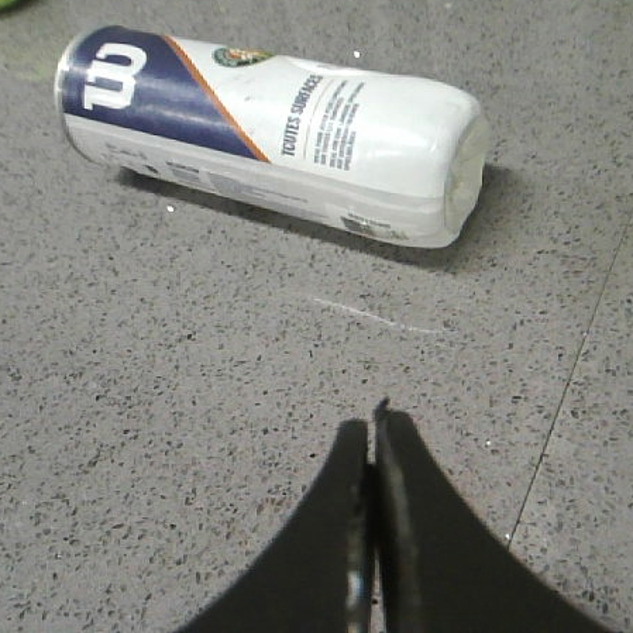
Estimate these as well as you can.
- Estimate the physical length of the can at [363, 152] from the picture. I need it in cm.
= 21.4
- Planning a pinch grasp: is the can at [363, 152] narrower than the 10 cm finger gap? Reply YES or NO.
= YES
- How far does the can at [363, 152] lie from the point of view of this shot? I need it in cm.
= 28.7
